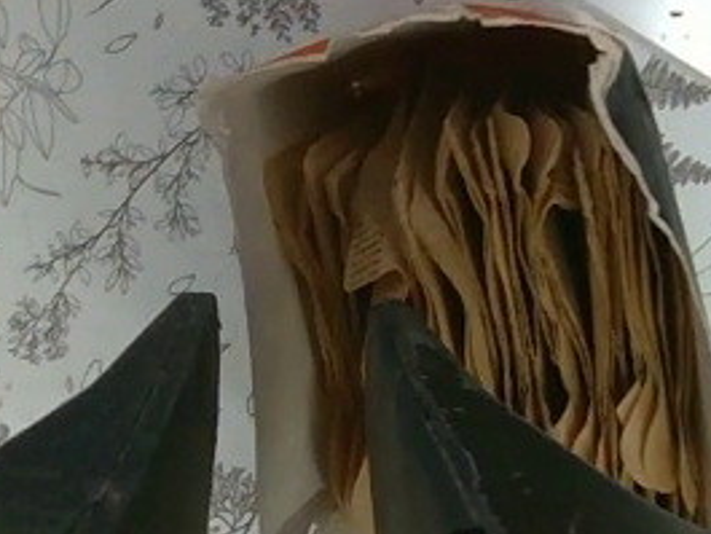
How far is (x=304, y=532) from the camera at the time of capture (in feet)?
0.586

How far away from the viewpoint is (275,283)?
6.50 inches

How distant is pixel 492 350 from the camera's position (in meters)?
0.164

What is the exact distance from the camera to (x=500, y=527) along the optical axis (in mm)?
78

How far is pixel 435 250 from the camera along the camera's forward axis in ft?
0.528

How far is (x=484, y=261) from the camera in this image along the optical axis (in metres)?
0.162

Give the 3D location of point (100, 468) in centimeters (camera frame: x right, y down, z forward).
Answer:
(-2.0, 1.5, 8.9)

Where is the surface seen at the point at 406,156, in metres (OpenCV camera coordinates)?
(0.007, -0.016, 0.163)

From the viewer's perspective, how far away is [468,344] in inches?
6.42

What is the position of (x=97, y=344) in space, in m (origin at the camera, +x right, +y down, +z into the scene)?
(-0.067, 0.020, 0.300)

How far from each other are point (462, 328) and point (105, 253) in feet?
0.499

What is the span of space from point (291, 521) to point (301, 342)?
0.028 meters

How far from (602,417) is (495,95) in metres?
0.048

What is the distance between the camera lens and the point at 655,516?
8.2cm

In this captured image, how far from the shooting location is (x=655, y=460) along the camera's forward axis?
0.547ft
